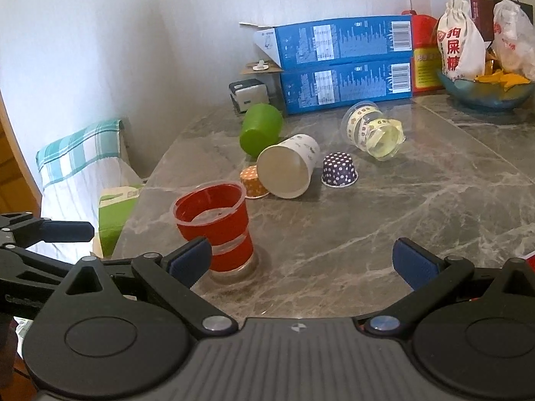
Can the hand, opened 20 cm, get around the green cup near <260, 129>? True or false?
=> True
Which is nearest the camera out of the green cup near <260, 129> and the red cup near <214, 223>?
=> red cup
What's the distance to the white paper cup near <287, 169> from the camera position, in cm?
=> 34.8
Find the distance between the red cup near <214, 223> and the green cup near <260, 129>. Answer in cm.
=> 25.4
